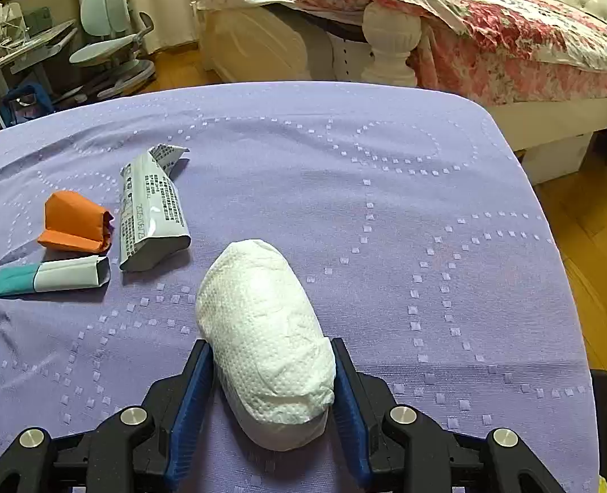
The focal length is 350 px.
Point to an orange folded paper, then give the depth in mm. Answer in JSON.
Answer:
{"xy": [74, 224], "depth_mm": 161}

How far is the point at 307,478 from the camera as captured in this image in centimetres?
9.3

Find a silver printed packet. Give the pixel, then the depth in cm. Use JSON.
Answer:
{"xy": [153, 216], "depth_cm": 15.0}

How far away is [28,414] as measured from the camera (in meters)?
0.10

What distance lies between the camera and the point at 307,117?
0.24m

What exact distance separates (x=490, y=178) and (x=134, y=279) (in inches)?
7.98

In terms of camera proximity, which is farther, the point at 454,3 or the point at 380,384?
the point at 454,3

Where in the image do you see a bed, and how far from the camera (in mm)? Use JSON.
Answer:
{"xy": [468, 23], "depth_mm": 449}

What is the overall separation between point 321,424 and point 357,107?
22.3cm

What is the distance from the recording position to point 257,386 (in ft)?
0.28

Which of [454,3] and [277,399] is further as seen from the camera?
[454,3]

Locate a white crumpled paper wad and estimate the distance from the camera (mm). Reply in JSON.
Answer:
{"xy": [264, 318], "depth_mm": 97}

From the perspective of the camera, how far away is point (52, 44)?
1.32 meters

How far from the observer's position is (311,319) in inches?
4.02

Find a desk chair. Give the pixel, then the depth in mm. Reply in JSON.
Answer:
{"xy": [110, 40], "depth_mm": 1669}

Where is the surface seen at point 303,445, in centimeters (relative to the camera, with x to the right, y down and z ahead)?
(0.1, 6.4, 10.1)

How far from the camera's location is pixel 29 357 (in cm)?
12.1

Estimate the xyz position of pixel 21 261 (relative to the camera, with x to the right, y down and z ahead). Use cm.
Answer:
(-17.1, 0.7, 16.3)

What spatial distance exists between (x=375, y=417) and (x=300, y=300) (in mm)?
43

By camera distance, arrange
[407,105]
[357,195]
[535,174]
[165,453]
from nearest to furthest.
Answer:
[165,453] → [357,195] → [407,105] → [535,174]

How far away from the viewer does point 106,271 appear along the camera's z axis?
0.15 m

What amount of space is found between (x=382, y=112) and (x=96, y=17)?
238.2 centimetres
